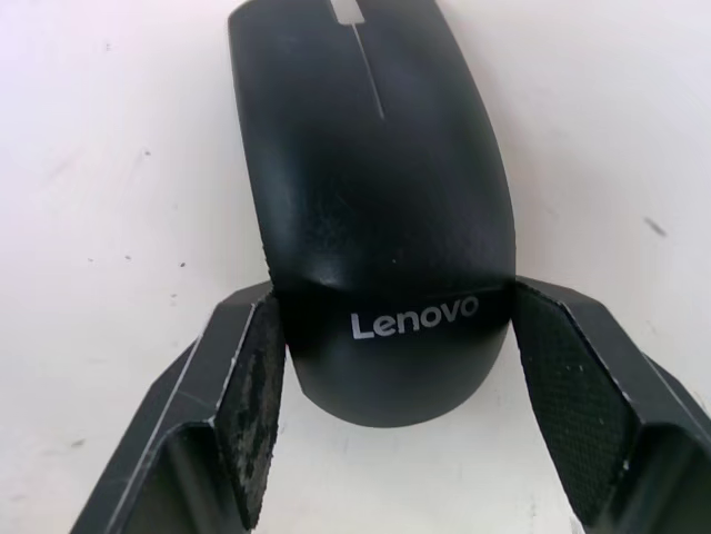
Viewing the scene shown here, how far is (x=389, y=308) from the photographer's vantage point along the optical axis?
82 millimetres

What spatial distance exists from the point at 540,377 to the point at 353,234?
44 millimetres

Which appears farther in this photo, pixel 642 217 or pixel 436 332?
pixel 642 217

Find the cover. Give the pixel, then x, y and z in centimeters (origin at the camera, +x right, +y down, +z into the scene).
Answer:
[372,200], at (0.3, -1.2, 8.4)

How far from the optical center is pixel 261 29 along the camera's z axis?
0.326ft

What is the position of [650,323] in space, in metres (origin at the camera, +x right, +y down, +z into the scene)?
(0.072, 0.015, 0.103)

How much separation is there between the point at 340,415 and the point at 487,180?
0.193 feet

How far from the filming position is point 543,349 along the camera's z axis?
79mm

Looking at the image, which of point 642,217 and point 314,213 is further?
point 642,217

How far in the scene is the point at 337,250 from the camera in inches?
3.23

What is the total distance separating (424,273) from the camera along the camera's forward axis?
82mm

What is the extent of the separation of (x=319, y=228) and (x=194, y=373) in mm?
35

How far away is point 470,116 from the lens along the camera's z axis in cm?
9.4

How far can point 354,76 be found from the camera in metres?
0.091

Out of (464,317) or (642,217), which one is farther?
(642,217)

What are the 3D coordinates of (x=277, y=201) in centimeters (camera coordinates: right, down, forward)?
(-1.6, -1.2, 8.6)

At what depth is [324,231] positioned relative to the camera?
0.271ft
